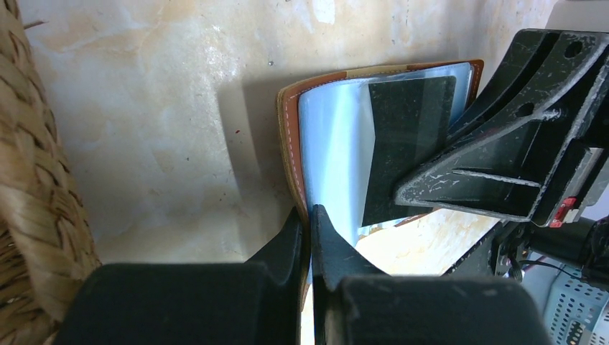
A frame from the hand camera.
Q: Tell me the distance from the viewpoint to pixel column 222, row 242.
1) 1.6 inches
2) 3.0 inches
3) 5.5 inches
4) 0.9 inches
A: 3
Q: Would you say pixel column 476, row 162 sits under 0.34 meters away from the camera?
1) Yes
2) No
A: 1
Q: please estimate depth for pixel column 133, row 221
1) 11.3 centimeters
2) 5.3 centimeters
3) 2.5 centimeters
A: 1
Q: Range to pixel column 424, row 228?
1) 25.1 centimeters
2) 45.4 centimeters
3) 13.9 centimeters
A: 1
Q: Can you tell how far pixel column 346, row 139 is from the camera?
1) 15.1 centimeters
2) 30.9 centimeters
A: 1
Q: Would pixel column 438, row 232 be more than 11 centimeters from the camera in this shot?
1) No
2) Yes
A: 2
